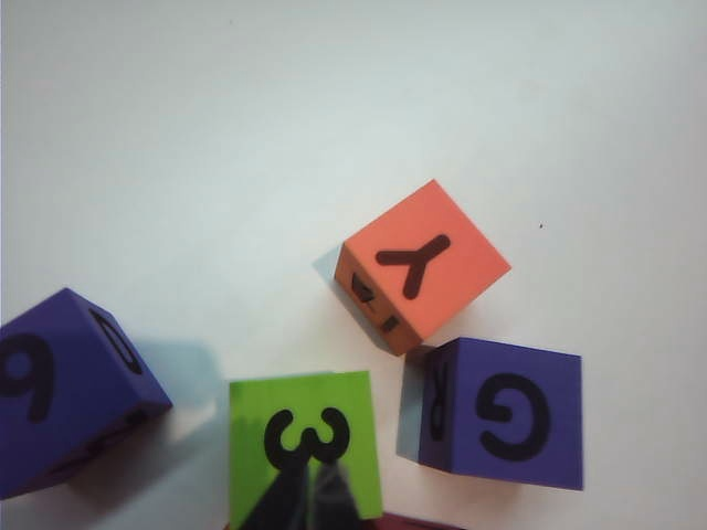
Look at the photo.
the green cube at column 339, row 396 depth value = 0.18 m
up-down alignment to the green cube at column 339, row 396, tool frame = down by 0.05 m
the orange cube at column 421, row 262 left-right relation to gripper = right
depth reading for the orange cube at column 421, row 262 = 0.20 m
